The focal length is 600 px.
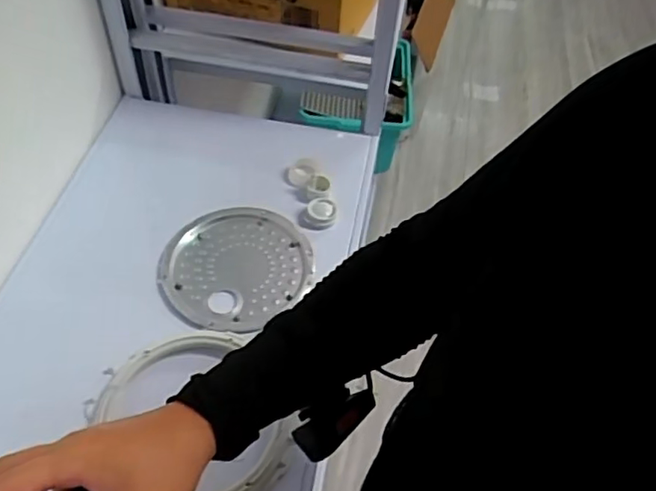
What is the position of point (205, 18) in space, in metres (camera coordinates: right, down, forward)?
(-0.192, -0.355, 0.931)

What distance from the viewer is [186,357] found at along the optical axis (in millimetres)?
655

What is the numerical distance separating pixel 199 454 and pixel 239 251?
394mm

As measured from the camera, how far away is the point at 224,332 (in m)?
0.68

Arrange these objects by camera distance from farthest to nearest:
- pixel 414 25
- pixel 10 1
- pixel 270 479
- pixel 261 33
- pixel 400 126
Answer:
1. pixel 414 25
2. pixel 400 126
3. pixel 261 33
4. pixel 10 1
5. pixel 270 479

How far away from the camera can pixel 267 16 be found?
1003mm

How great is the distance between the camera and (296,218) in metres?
0.81

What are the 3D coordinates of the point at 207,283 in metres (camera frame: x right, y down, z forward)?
(-0.148, 0.046, 0.732)

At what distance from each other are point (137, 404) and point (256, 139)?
44.7 centimetres

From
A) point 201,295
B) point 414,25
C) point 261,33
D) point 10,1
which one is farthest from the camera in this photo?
point 414,25

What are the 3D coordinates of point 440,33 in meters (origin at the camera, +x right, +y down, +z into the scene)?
(0.491, -0.924, 2.601)

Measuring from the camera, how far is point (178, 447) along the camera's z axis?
394 mm

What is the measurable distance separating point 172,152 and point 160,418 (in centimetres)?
52.2

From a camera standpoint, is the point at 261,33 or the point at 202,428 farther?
the point at 261,33

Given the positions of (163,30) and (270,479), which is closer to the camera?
(270,479)

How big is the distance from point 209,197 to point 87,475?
1.841 feet

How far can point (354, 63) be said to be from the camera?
88.8 centimetres

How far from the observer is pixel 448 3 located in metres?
2.69

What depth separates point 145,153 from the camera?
32.93 inches

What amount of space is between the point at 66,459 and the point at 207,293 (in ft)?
1.17

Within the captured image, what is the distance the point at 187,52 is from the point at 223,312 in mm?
470

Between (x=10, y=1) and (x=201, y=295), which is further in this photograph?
(x=10, y=1)

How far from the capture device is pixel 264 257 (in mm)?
762
